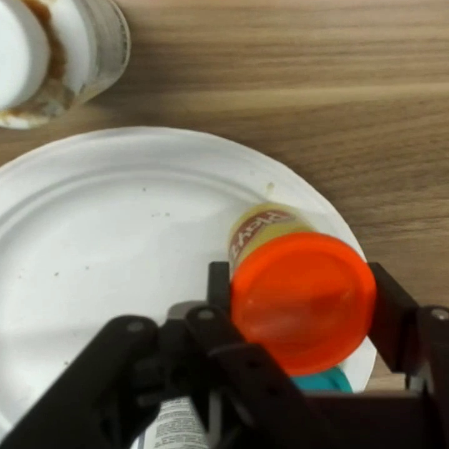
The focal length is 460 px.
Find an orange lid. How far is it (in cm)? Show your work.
Pixel: (302, 279)
Edge pixels: (251, 253), (359, 344)
Span in the image = √((359 − 251)² + (344 − 253)²) = 141 px
Actual span ≈ 4.9 cm
Distance from the camera = focal length × actual span / span in the image = 460 × 4.9 / 141 = 16.0 cm
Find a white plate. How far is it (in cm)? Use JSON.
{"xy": [78, 242], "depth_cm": 21.4}
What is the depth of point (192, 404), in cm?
12.3
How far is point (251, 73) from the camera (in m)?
0.190
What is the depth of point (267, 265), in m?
0.150
